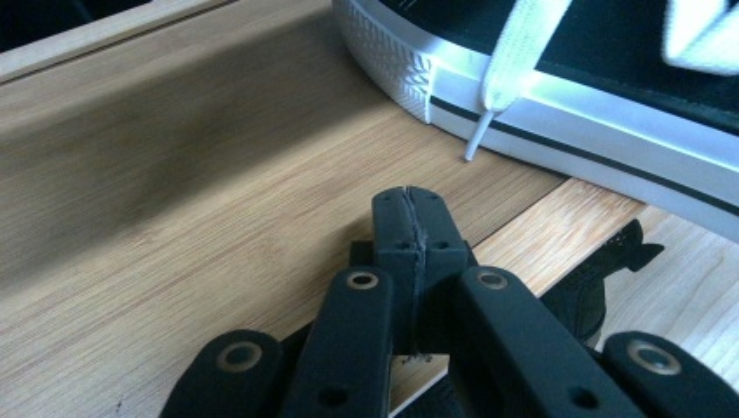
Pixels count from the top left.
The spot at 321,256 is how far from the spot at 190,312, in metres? 0.039 m
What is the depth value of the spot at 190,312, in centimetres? 10.4 cm
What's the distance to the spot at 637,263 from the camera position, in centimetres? 16.3 cm
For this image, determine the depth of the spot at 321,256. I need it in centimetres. 11.3 cm
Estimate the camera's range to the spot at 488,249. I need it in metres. 0.106 m
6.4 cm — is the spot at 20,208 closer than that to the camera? no
